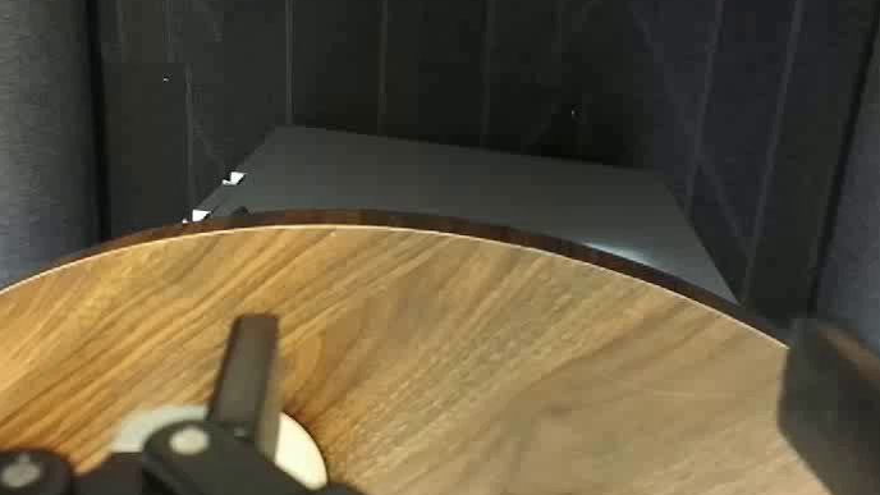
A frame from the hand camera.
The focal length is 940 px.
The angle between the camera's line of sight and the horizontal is 70 deg.
